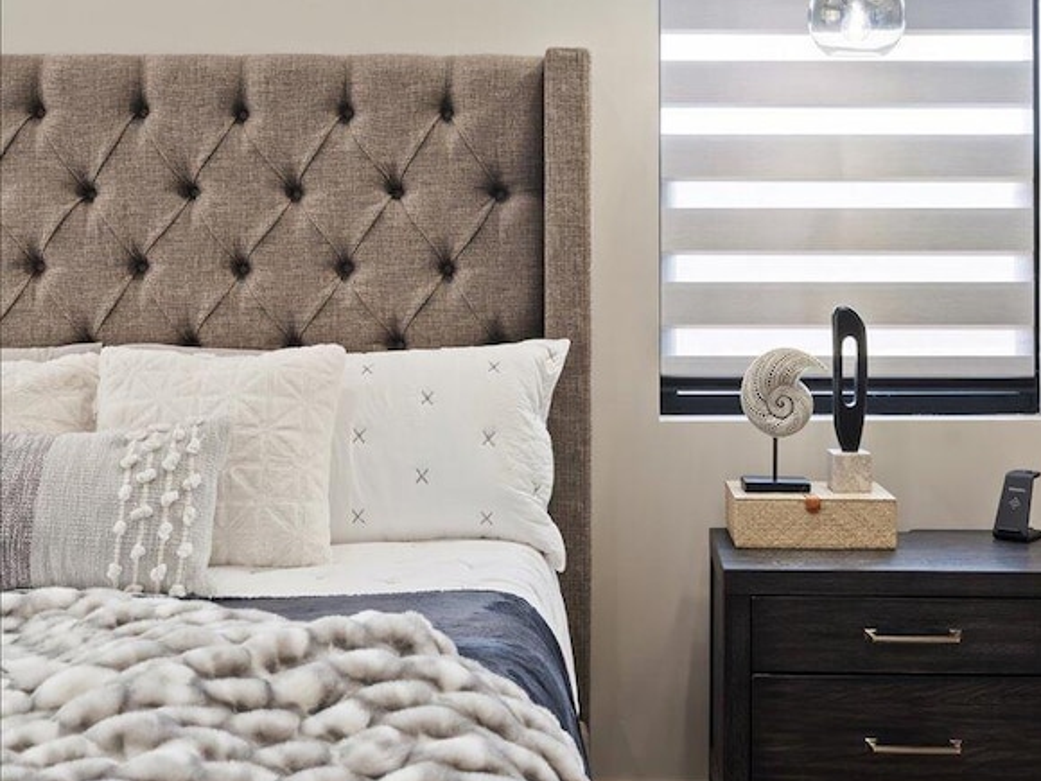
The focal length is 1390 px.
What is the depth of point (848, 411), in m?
2.48
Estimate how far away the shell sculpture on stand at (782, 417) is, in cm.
245.3
